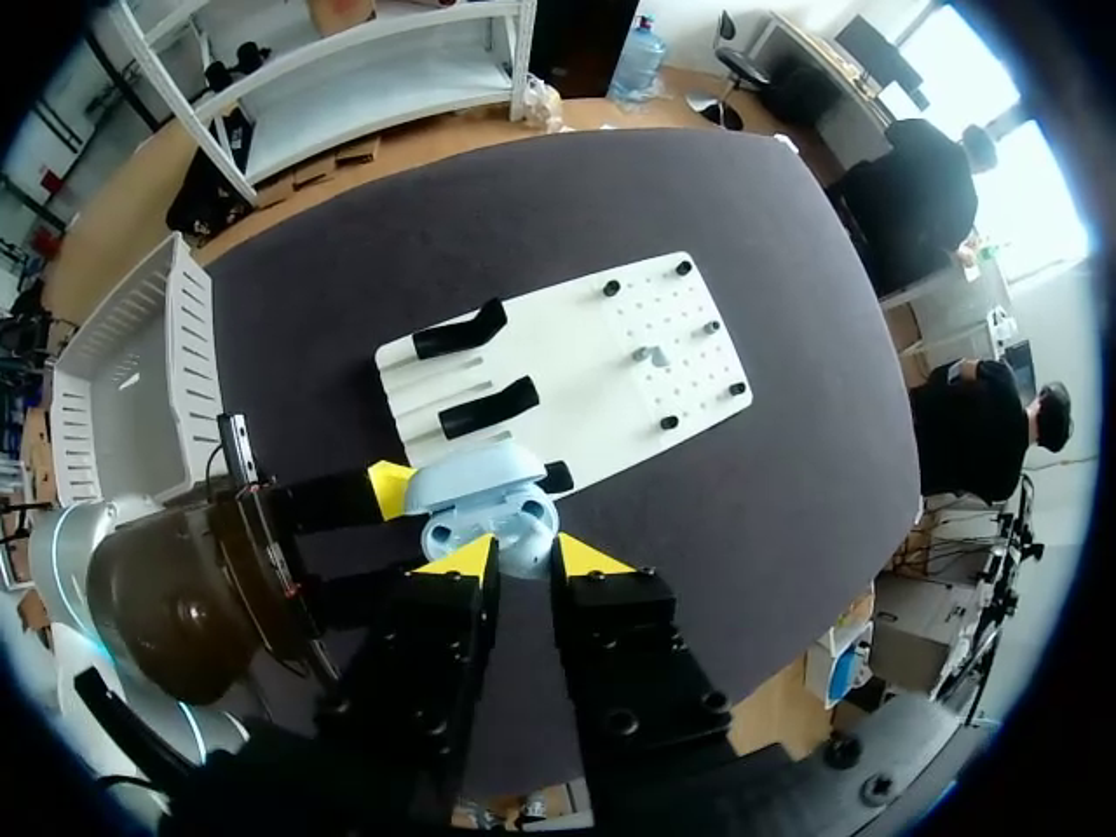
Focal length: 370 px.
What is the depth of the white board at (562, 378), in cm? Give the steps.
Physical size ≈ 15.8 cm
Endpoints: (532, 294), (600, 481)
Apparent size = sqrt((600 - 532)^2 + (481 - 294)^2) = 199 px
Distance = focal length * physical size / apparent size = 370 * 15.8 / 199 = 29.4 cm
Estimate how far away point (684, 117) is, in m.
1.28
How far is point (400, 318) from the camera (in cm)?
28.2
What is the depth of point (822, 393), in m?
0.33
